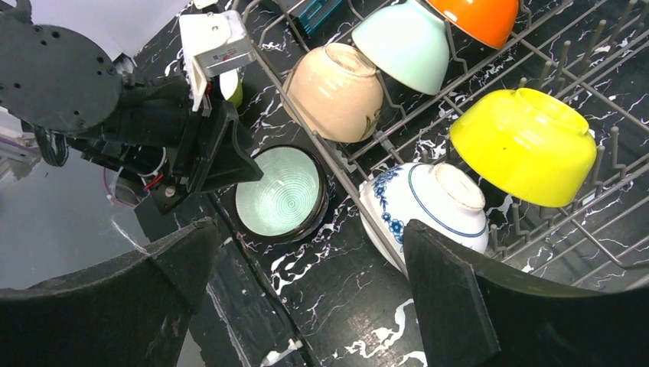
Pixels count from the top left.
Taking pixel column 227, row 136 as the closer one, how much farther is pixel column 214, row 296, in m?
0.162 meters
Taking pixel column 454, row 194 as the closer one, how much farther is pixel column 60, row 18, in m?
0.351 meters
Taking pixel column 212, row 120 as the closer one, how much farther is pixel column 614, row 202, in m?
0.051 meters
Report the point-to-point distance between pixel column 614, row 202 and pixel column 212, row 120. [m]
0.399 meters
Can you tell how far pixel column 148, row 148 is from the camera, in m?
0.524 meters
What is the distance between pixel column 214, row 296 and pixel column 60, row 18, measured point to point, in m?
0.582 meters
